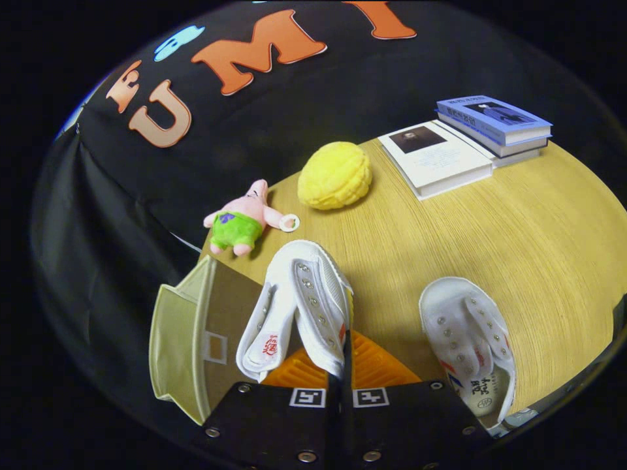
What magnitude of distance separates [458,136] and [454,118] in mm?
63

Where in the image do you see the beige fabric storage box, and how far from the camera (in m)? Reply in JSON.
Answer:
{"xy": [185, 346], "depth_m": 0.287}

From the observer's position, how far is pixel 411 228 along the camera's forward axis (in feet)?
1.06

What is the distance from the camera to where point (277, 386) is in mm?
73

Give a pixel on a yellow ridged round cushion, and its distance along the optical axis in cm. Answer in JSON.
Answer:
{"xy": [335, 175], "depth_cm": 37.4}

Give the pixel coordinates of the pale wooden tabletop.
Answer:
(537,248)

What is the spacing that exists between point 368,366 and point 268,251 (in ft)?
1.39

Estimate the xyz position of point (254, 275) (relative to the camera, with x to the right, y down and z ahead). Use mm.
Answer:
(-134, 102, 459)

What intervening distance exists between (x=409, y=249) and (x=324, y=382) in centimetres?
27.0

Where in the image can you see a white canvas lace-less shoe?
(299, 307)

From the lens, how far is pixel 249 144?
68.4 cm

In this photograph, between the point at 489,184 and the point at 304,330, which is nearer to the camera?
the point at 304,330

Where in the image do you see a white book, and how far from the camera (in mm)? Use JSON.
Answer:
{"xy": [436, 158], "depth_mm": 347}

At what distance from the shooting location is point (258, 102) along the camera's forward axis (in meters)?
0.56

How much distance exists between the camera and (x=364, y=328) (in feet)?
0.85

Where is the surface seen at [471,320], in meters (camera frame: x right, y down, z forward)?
(0.152, 0.096, 0.152)

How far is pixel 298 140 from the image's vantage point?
0.68m

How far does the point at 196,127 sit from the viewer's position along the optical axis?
60.8 cm

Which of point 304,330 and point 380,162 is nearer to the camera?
point 304,330

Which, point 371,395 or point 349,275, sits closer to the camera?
point 371,395

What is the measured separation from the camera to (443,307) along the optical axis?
18.3 cm

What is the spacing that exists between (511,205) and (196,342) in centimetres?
47.5
